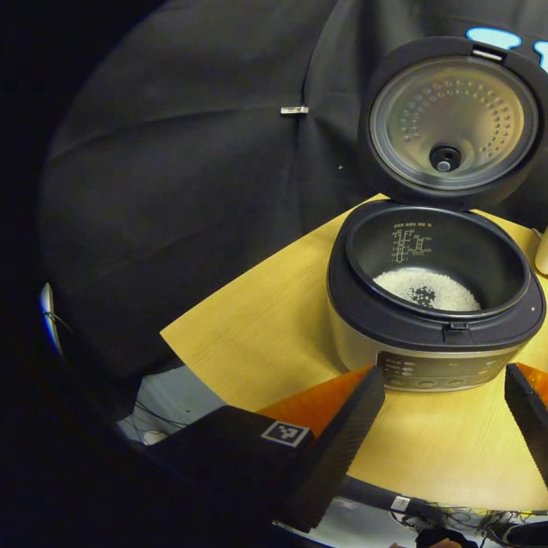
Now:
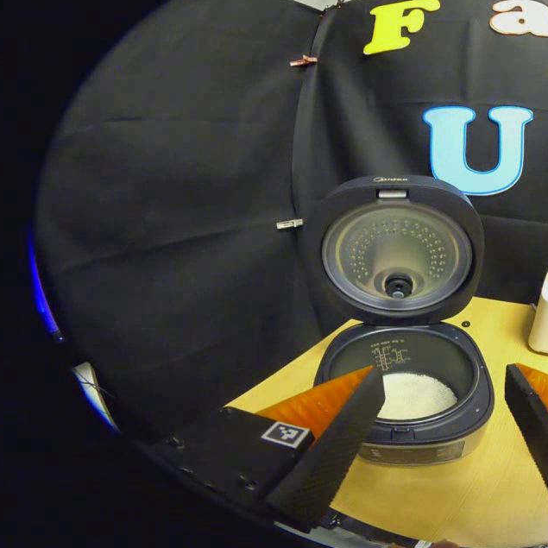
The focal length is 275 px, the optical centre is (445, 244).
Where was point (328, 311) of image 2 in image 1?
[314, 206]
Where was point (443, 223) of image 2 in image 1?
[521, 97]
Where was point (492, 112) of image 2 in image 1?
[538, 44]
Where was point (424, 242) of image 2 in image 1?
[490, 114]
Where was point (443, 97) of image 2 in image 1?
[492, 21]
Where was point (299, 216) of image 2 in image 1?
[306, 104]
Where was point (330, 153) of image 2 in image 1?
[357, 51]
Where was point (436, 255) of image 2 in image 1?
[497, 132]
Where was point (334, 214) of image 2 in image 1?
[407, 61]
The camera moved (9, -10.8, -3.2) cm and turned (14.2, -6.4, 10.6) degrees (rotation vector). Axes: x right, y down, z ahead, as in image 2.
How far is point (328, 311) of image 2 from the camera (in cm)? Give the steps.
Same point in image 1: (314, 206)
Lens distortion: too large to triangulate
Estimated depth ≈ 97.5 cm
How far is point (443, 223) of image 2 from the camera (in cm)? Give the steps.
Same point in image 1: (521, 97)
Lens distortion: too large to triangulate
Estimated depth ≈ 32.7 cm
